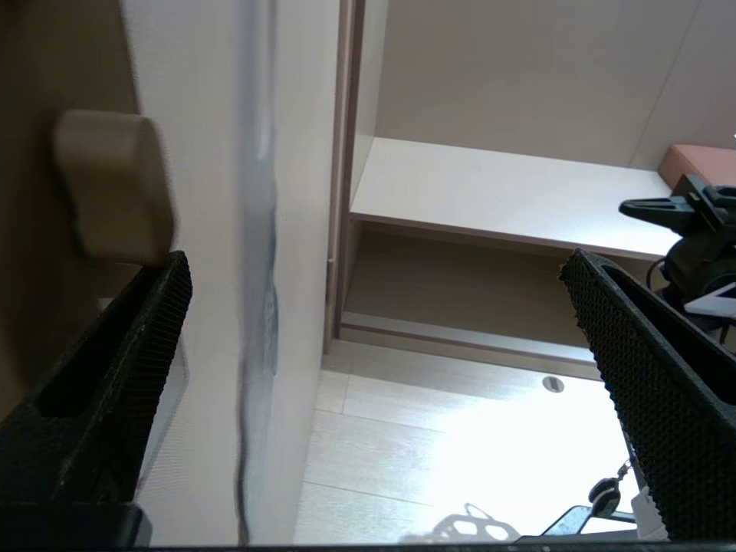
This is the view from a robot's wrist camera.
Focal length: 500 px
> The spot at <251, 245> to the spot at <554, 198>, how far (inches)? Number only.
44.5
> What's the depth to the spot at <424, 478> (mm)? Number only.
1138
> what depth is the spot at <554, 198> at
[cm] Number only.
135.3
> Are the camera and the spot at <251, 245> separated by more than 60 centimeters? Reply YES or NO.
NO.
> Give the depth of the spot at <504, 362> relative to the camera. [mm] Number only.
1436
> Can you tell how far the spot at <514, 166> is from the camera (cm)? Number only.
149.4
